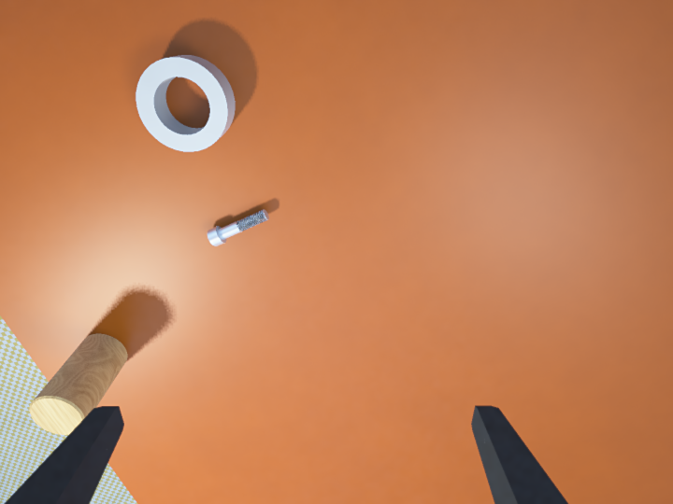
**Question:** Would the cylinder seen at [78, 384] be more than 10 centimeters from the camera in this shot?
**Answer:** Yes

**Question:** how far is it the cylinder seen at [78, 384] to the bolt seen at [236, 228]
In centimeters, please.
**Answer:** The distance is about 15.5 centimeters.

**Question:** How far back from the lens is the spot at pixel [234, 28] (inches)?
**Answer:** About 9.9 inches from the camera.

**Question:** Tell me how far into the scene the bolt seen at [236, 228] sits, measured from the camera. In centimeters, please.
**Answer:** It's about 29.7 centimeters away.

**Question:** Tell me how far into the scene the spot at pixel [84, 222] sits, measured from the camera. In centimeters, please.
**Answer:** The camera is 30.9 centimeters from the spot at pixel [84, 222].

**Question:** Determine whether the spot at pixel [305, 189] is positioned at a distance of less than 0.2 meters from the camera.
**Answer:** No

